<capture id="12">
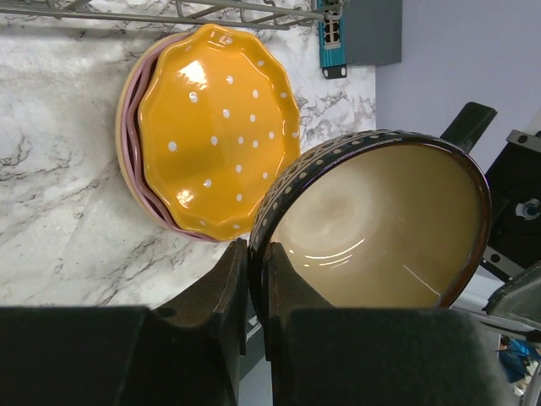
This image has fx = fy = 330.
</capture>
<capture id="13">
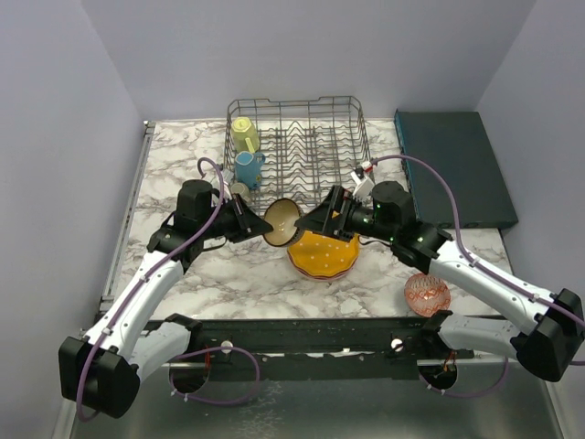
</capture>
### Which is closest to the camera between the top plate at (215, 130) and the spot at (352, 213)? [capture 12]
The spot at (352, 213)

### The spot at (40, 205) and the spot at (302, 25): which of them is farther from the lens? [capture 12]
The spot at (302, 25)

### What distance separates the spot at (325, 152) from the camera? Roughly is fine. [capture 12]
Roughly 12 cm

